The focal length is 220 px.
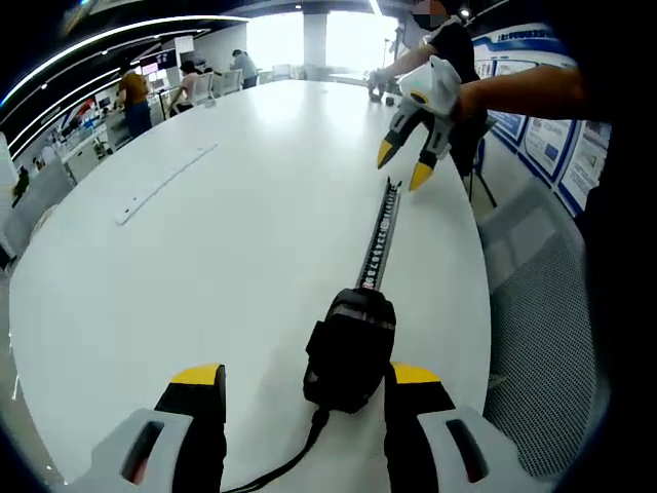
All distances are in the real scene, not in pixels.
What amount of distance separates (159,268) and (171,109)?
342.4cm

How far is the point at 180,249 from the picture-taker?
239 mm

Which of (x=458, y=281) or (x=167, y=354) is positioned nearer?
(x=167, y=354)

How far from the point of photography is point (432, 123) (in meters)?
0.241

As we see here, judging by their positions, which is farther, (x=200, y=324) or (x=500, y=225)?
(x=500, y=225)

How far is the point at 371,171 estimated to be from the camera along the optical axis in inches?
14.64

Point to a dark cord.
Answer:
(317, 424)

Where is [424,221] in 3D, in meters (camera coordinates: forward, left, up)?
(0.296, -0.163, 0.060)

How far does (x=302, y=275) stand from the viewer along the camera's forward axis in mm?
227

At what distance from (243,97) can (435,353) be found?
1.258 m

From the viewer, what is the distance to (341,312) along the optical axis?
116 millimetres

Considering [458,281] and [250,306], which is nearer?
[250,306]

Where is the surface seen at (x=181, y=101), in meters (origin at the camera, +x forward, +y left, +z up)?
(1.920, 1.826, 2.160)

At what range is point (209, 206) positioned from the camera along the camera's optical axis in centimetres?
28.8

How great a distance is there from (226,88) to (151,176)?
350.0cm

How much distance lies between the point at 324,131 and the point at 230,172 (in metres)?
0.284

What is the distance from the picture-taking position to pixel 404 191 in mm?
339

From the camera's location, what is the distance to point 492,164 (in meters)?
1.746
